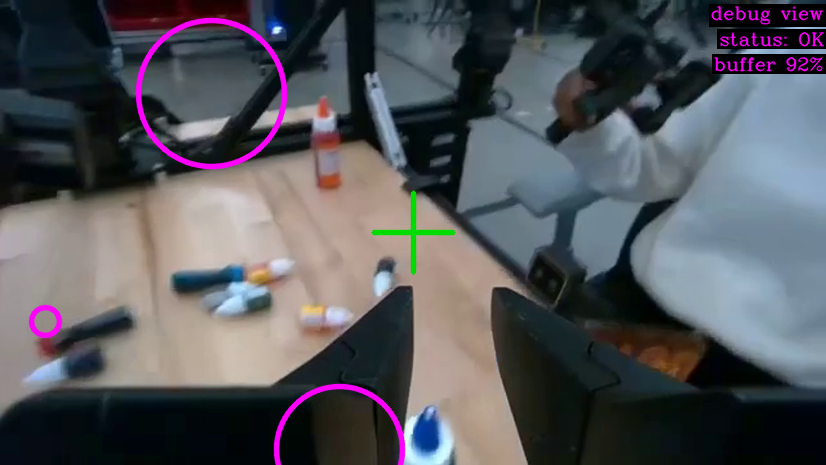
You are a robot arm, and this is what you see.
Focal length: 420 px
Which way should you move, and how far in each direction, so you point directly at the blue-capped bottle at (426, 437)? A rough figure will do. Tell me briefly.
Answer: Correction is 0.01 m left and 0.10 m down.
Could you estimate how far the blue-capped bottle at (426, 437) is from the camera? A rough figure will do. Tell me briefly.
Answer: Looks like 0.20 m.
